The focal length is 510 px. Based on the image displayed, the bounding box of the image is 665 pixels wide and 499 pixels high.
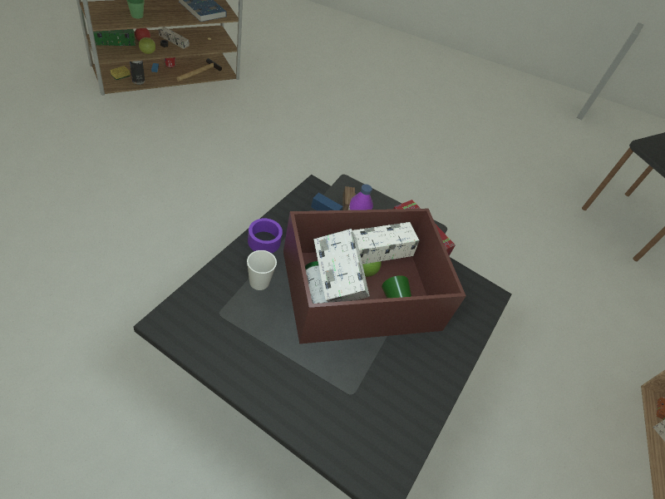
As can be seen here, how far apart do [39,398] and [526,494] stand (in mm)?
1680

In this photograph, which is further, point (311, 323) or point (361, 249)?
point (361, 249)

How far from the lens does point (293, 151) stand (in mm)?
2691

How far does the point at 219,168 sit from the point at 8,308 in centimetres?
109.8

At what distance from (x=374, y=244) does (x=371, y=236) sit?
0.029 metres

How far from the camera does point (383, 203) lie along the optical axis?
5.475 feet

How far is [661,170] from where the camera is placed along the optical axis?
7.831 feet

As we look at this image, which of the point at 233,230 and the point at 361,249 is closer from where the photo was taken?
the point at 361,249

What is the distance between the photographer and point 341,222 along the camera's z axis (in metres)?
1.396

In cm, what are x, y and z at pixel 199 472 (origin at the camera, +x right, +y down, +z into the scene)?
(-42.5, 71.1, 161.1)

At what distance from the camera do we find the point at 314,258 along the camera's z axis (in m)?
1.465

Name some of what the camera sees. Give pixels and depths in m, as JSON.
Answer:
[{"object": "block", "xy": [324, 204], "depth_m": 1.555}, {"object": "box", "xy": [341, 267], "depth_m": 1.231}]

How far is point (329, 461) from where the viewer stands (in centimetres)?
111.3

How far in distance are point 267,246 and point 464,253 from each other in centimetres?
130.9

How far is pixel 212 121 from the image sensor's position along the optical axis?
8.947 ft

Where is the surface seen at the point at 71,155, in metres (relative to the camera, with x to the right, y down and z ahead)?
(-1.228, -0.441, 2.383)

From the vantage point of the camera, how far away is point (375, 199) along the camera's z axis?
5.494ft

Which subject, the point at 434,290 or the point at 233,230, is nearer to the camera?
the point at 434,290
